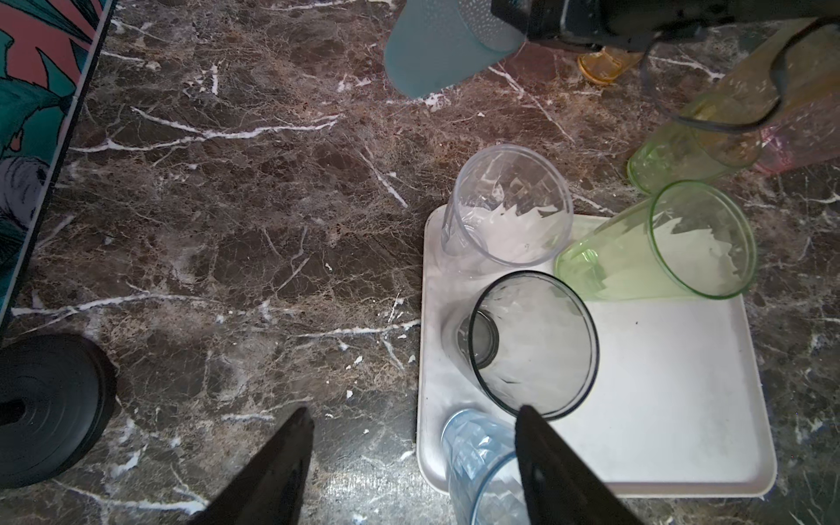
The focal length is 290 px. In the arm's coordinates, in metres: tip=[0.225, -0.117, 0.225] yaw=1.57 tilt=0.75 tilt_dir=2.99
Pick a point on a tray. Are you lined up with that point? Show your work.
Tray: at (669, 427)
Where the gripper would land if lowered vertically: (383, 367)
Error right in the image ≈ 0.308 m
Error up in the image ≈ -0.060 m
Image right, in the arm's axes = (cos(yaw), sin(yaw)) = (cos(1.57), sin(1.57)) = (0.001, 1.000)
Image up, in the arm's axes = (-sin(yaw), cos(yaw)) = (-1.000, 0.001)
Move = error right * image right + error up * image up = 0.308 * (0.001, 1.000) + (-0.060) * (-1.000, 0.001) = (0.060, 0.308) m
New position = tip + move = (0.225, -0.117) + (0.060, 0.308) = (0.285, 0.191) m
Distance to move = sqrt(0.060^2 + 0.308^2) = 0.314 m
Lined up (within 0.02 m)? 0.314 >= 0.02, so no
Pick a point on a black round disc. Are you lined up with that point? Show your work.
Black round disc: at (71, 418)
Where the gripper would land if lowered vertically: (383, 367)
Error right in the image ≈ -0.264 m
Error up in the image ≈ -0.035 m
Image right, in the arm's axes = (cos(yaw), sin(yaw)) = (cos(1.57), sin(1.57)) = (0.001, 1.000)
Image up, in the arm's axes = (-sin(yaw), cos(yaw)) = (-1.000, 0.001)
Move = error right * image right + error up * image up = -0.264 * (0.001, 1.000) + (-0.035) * (-1.000, 0.001) = (0.035, -0.264) m
New position = tip + move = (0.225, -0.117) + (0.035, -0.264) = (0.260, -0.381) m
Distance to move = sqrt(0.035^2 + (-0.264)^2) = 0.266 m
Lined up (within 0.02 m)? 0.266 >= 0.02, so no
